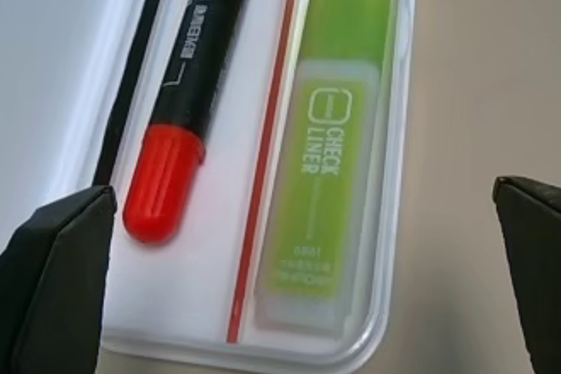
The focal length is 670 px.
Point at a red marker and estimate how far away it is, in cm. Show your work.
Position in the image: (194, 68)
Edges: (169, 63), (219, 80)
Size in pixels = √((219 − 169)² + (80 − 63)²) = 53 px
Actual size ≈ 1.6 cm
Distance = focal length × actual size / size in pixels = 670 × 1.6 / 53 = 20.2 cm
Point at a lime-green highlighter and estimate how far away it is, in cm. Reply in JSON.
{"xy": [337, 128], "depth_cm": 18.4}
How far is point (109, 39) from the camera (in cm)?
21.1
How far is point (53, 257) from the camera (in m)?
0.096
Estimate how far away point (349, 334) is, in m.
0.179
